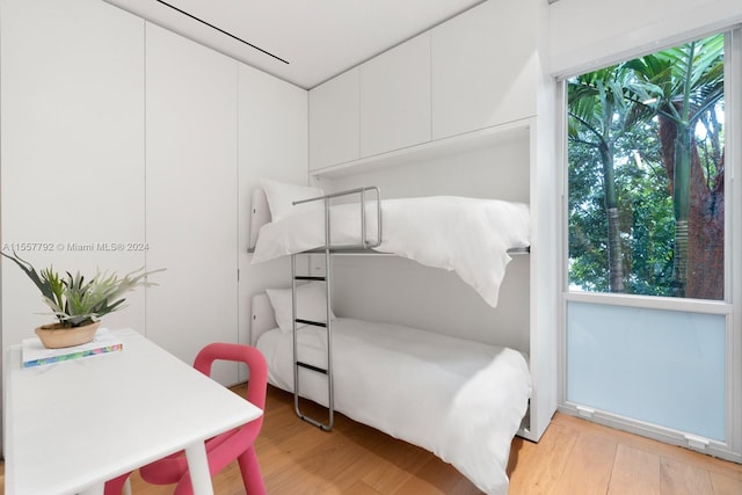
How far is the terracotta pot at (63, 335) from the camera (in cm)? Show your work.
Edges: (34, 331), (98, 329)
Real span ≈ 22.0 cm
Span in the image = √((98 − 34)² + (331 − 329)²) = 64 px
Focal length ≈ 340 px
Distance from the camera = focal length × real span / span in the image = 340 × 22.0 / 64 = 116.9 cm
